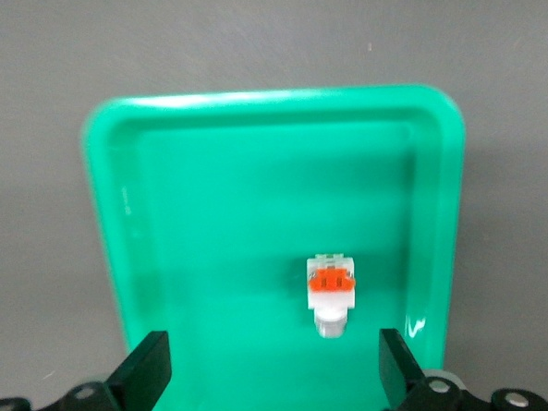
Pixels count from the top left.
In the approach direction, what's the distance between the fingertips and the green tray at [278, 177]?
~12.5 centimeters
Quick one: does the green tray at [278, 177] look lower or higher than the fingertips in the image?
higher
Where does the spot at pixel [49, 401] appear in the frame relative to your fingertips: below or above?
below
